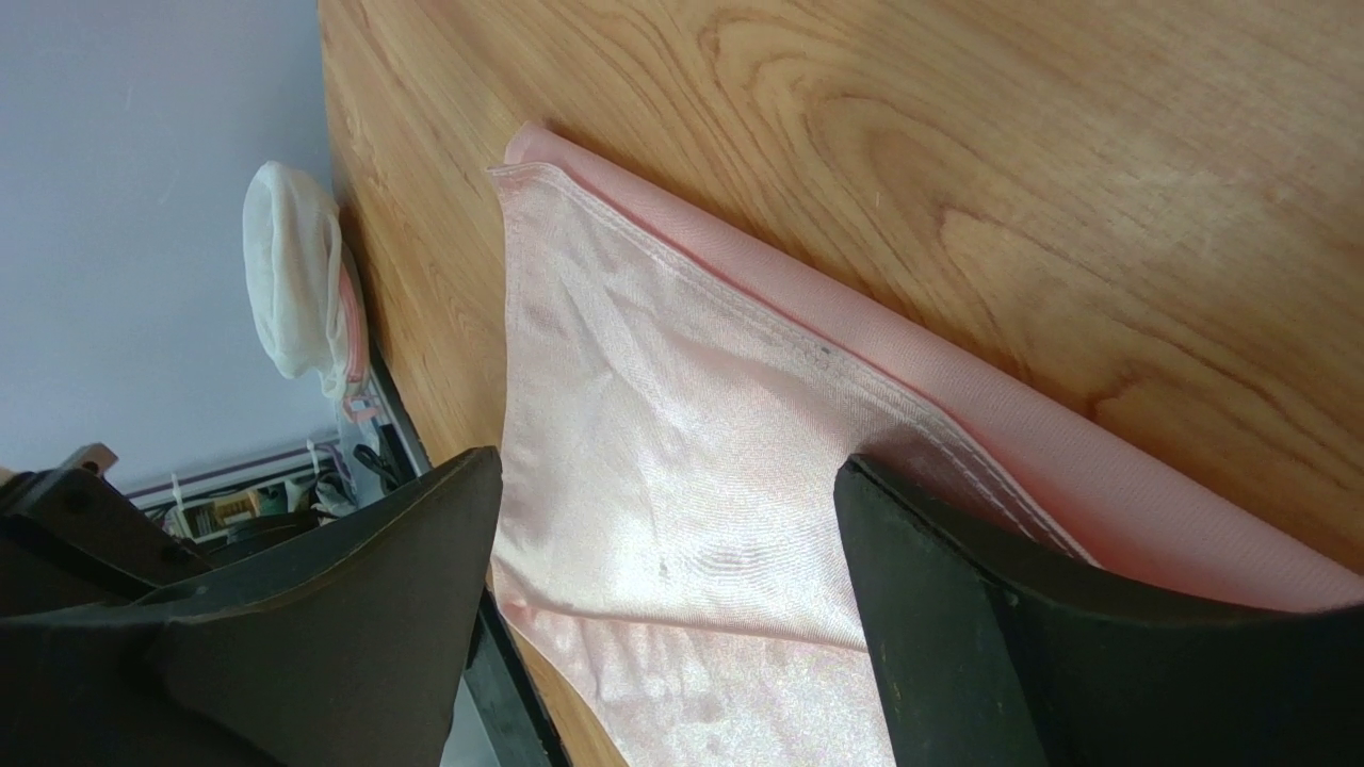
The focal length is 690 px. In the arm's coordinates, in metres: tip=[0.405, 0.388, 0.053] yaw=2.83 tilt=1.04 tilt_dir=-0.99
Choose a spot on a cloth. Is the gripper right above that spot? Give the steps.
Cloth: pixel (712, 371)
Spot straight below the gripper: (771, 427)
Gap right in the picture: about -0.021 m
Gap up in the picture: about 0.009 m
Picture right, in the arm's axes = (cos(yaw), sin(yaw)) = (cos(2.83), sin(2.83)) = (-0.952, 0.307)
Picture up, in the arm's axes = (-sin(yaw), cos(yaw)) = (-0.307, -0.952)
Move = gap right * picture right + gap up * picture up = -0.021 * (-0.952, 0.307) + 0.009 * (-0.307, -0.952) = (0.017, -0.015) m
New position = tip + move = (0.405, 0.388) + (0.017, -0.015) = (0.422, 0.373) m
Distance to move = sqrt(0.017^2 + (-0.015)^2) = 0.023 m
Lined up (within 0.02 m)? 0.023 >= 0.02, so no
